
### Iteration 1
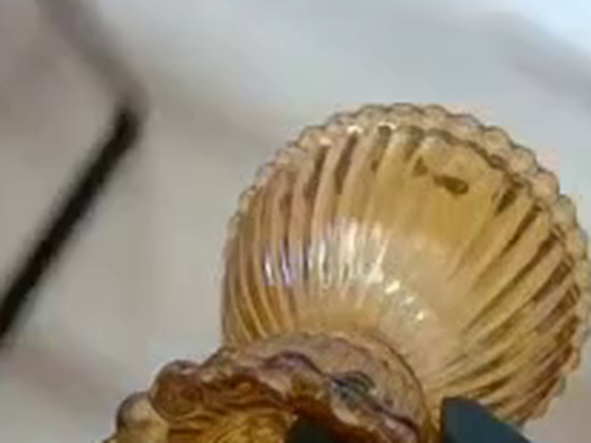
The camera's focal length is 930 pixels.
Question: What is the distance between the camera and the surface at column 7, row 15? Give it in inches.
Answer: 13.6 inches.


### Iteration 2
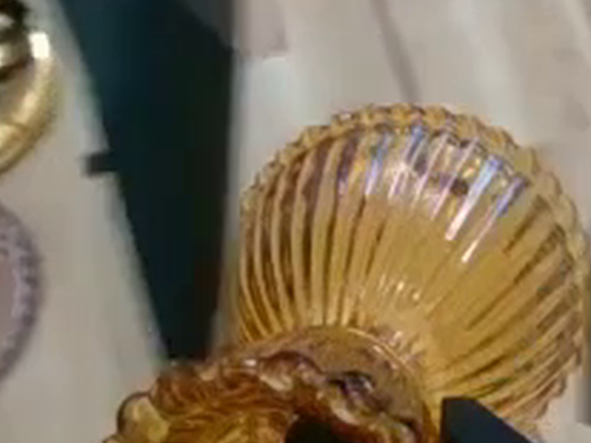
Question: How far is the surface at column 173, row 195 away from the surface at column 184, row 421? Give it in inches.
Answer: 1.3 inches.

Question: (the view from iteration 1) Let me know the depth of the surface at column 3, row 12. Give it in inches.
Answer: 13.6 inches.

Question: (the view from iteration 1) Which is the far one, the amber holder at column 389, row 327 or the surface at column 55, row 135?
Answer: The surface at column 55, row 135.

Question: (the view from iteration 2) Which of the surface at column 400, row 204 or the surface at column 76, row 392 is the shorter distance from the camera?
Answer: The surface at column 400, row 204.

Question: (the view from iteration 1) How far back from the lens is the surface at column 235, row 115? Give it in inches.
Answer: 13.0 inches.

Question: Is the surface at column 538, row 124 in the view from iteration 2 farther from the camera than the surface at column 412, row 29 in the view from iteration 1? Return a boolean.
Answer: True

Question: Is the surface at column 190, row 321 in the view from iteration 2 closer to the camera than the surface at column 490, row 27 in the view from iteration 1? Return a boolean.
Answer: True

